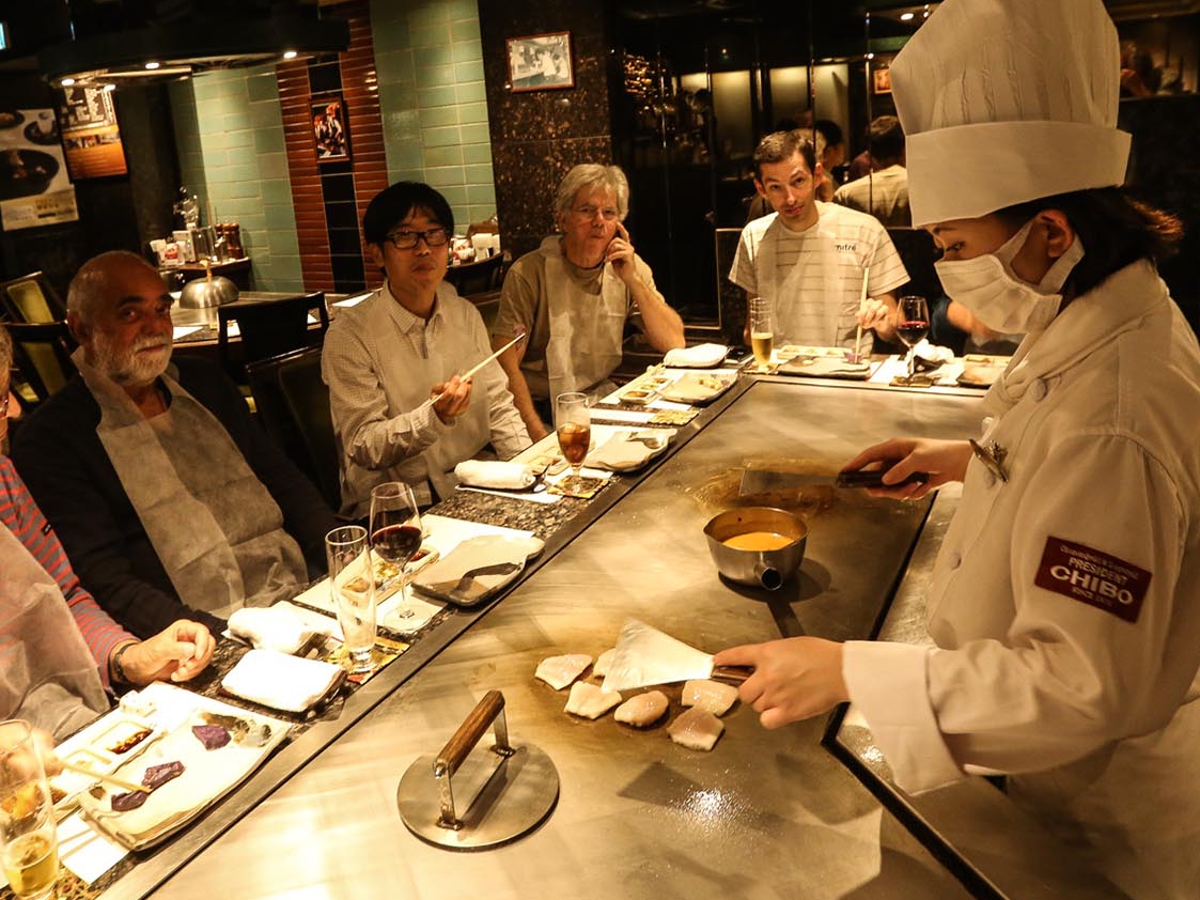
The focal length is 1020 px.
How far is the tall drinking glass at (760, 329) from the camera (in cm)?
314.1
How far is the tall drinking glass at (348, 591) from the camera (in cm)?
163.5
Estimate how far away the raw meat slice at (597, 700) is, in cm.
144.7
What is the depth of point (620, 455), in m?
2.44
